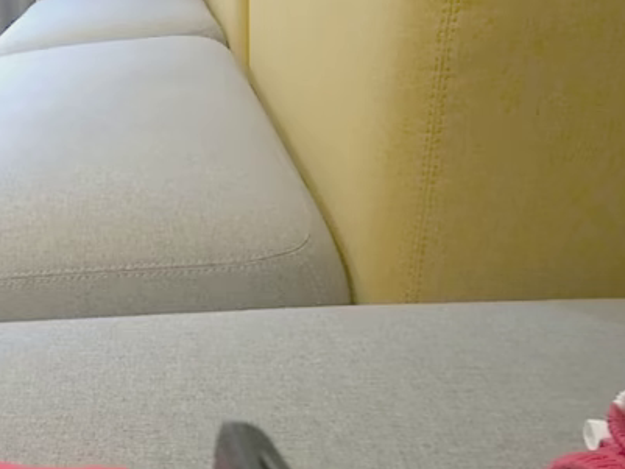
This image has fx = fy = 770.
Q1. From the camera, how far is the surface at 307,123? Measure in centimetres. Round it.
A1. 94 centimeters

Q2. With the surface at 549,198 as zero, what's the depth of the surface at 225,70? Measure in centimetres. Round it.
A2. 69 centimeters

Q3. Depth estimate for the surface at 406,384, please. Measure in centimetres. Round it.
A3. 41 centimeters

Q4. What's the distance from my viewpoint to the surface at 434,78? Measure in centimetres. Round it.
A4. 62 centimeters

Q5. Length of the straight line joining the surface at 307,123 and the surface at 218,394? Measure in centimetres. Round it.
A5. 59 centimeters

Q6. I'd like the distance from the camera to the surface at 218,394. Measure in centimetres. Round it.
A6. 39 centimeters

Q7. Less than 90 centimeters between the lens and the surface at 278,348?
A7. Yes

